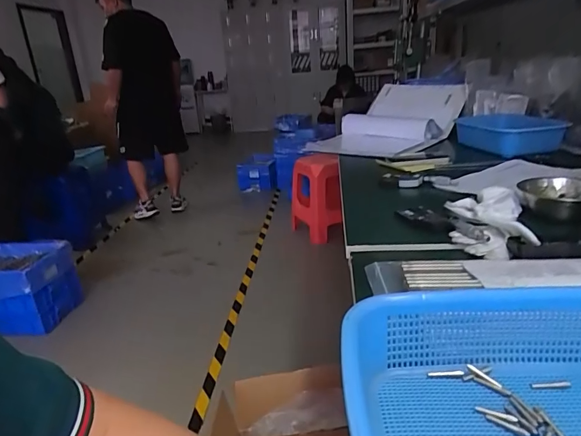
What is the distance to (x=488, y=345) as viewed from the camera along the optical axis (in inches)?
14.53

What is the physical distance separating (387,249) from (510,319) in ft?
0.873

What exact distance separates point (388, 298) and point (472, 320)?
7.6 centimetres

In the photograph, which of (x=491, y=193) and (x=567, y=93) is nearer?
(x=491, y=193)

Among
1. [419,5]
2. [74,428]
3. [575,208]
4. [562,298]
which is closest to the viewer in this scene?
[74,428]

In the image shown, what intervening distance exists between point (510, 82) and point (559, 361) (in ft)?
4.432

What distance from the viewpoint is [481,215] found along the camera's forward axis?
25.37 inches

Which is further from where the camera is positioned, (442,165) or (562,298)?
(442,165)

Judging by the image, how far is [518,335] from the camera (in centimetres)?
36.4

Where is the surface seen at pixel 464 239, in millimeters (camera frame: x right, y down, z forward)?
(249, 31, 601)

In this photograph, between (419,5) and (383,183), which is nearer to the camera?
(383,183)

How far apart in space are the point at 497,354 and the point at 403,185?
551mm

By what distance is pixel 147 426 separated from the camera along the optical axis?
0.262 meters

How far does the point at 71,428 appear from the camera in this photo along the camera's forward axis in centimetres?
22.8

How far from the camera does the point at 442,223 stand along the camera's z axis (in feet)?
2.118

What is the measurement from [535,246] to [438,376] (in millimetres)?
259

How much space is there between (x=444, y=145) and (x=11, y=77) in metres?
2.184

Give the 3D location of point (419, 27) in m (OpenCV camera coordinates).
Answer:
(0.546, -0.804, 1.765)

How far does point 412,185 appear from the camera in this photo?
0.882m

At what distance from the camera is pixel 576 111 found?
133.8 centimetres

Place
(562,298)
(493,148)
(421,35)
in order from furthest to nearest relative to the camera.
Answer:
(421,35) → (493,148) → (562,298)

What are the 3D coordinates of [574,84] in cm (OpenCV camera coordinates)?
(81.9, -38.5, 121.4)

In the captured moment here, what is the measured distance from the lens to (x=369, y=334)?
365 mm
